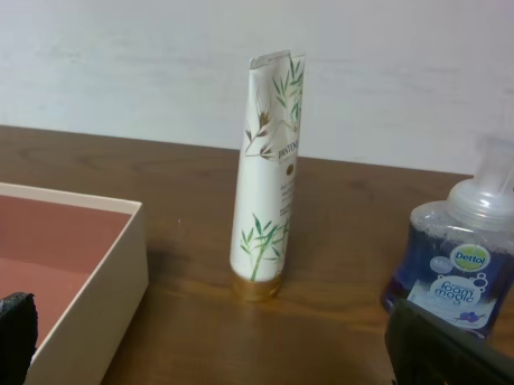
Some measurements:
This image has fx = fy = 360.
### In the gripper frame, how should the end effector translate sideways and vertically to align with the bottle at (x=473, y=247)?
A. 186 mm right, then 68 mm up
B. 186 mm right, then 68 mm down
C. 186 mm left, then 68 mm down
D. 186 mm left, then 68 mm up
B.

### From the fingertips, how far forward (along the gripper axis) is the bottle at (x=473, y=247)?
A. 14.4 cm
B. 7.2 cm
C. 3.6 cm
A.

